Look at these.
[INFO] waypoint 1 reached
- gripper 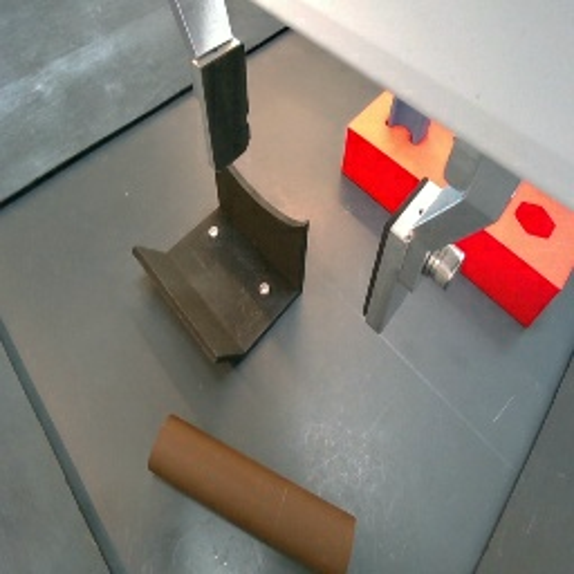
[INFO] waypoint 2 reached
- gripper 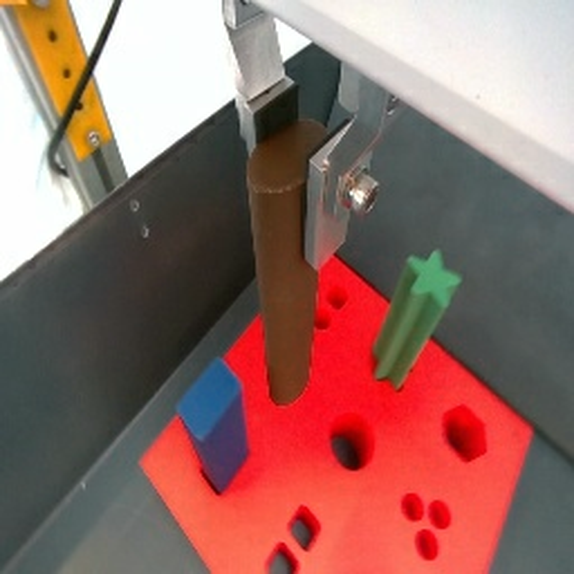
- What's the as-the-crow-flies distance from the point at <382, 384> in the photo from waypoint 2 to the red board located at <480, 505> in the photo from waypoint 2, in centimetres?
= 9.8
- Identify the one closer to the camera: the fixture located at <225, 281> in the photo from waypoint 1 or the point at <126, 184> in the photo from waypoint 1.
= fixture located at <225, 281> in the photo from waypoint 1
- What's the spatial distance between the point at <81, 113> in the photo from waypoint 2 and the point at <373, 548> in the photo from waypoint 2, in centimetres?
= 32.8
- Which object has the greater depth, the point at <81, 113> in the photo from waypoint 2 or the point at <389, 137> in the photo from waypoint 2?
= point at <389, 137> in the photo from waypoint 2
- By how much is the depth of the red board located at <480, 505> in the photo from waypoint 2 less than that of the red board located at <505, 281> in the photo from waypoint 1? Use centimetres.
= 5.9
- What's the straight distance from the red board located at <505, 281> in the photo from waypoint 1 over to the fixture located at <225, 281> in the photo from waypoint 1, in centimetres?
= 26.5
